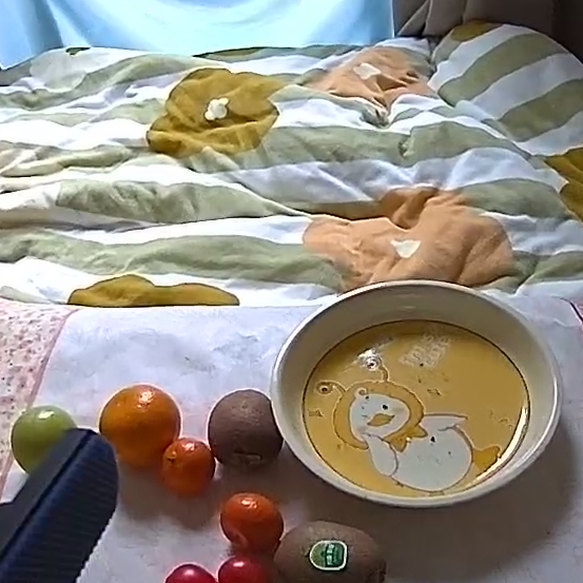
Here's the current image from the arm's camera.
For grasp planning purposes, which is wider in reality, the bowl seen at (411, 395) or the kiwi seen at (329, 562)?
(A) the bowl
(B) the kiwi
(A)
Image-space vertical direction of the bowl seen at (411, 395) relative to the kiwi seen at (329, 562): up or down?
(A) up
(B) down
(A)
To sit in the horizontal centre of the image, should the bowl seen at (411, 395) move right or left?
(A) left
(B) right
(A)
